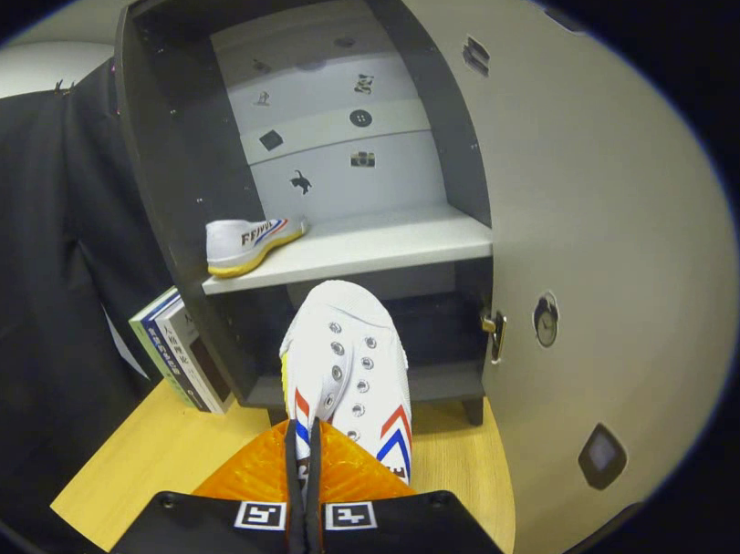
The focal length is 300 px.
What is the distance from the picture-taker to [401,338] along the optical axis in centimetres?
43.8

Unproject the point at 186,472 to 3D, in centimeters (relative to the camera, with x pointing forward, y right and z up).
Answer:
(29.7, -26.5, -34.5)

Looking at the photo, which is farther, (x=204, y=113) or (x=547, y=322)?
(x=204, y=113)

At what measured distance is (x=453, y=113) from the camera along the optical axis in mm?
304

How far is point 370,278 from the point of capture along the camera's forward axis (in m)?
0.56

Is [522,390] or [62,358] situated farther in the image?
[62,358]

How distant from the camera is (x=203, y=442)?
363mm

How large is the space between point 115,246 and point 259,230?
25.33 inches

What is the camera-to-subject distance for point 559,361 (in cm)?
15.5

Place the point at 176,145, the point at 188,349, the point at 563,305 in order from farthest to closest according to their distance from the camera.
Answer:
1. the point at 188,349
2. the point at 176,145
3. the point at 563,305

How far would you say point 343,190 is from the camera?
511 mm

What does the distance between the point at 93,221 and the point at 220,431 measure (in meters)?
0.76

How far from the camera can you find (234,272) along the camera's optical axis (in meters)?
0.29

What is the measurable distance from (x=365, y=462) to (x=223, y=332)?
282mm

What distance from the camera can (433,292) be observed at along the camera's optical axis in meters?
0.56

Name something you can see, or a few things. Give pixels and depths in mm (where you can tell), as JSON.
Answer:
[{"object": "pale back panel", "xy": [329, 138], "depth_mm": 472}, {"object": "wooden table", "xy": [155, 475], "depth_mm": 276}, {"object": "shoe cabinet", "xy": [173, 192], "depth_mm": 274}, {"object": "white shoe", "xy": [349, 364]}]

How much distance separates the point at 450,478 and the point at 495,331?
22.7 centimetres

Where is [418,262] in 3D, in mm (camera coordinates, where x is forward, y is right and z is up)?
(283, 46, 16)
